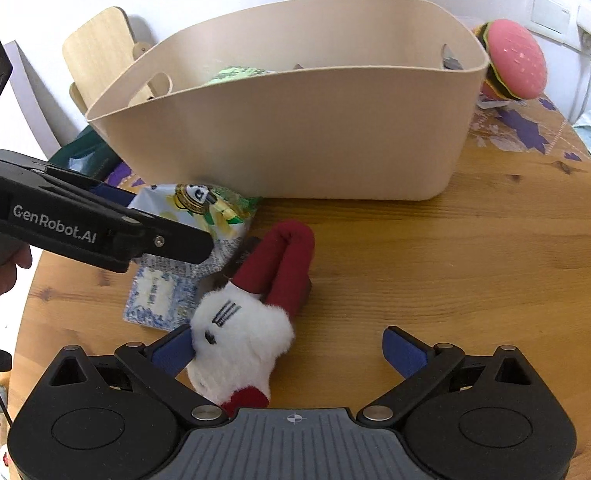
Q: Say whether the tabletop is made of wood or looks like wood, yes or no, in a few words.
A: Yes, it looks wooden.
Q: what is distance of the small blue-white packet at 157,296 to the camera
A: 18.2 cm
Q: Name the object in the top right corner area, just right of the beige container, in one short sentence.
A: It is a toy that looks like a hamburger with a pink bun.
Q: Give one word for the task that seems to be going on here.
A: Grasping
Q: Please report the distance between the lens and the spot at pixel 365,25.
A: 23.2 cm
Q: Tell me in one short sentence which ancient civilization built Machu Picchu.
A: Machu Picchu was built by the Inca civilization.
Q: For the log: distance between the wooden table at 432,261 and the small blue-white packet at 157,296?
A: 18.9 cm
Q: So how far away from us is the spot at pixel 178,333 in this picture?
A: 10.9 cm
